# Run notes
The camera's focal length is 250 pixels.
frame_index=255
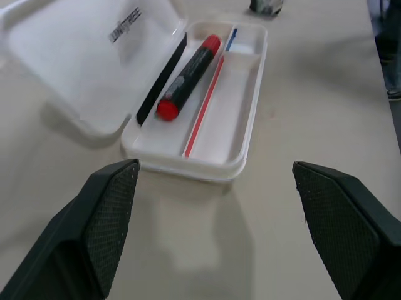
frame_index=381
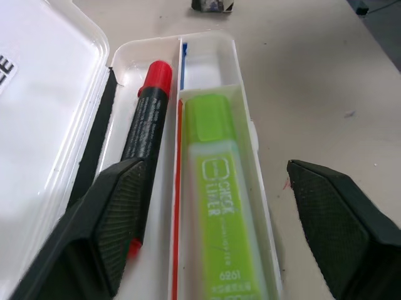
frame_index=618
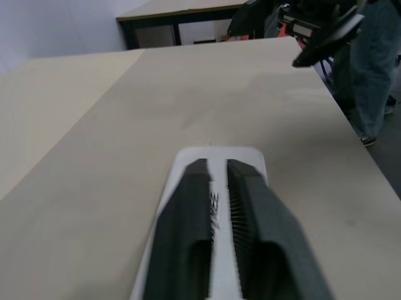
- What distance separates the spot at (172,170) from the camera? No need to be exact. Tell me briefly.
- Close to 267 mm.
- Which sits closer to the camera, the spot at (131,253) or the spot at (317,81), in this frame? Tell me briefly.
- That's the spot at (131,253).
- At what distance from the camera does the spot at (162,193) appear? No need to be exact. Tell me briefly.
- Maybe 243 mm.
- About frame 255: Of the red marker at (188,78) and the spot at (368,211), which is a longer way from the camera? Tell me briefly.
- The farther one is the red marker at (188,78).
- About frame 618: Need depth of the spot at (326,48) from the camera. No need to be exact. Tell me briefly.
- Maybe 220 mm.
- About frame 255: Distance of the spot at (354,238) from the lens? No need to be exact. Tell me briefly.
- About 65 mm from the camera.
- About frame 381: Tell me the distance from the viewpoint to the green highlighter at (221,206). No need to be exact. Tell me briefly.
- Maybe 106 mm.
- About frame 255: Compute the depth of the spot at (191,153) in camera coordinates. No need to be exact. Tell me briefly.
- The camera is 194 mm from the spot at (191,153).
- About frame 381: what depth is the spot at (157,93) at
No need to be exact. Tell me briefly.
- Its depth is about 162 mm.
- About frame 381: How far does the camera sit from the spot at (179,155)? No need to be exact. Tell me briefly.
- Close to 134 mm.
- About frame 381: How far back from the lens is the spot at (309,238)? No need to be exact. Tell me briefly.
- Around 85 mm.
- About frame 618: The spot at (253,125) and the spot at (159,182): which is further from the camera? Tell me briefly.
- It's the spot at (253,125).
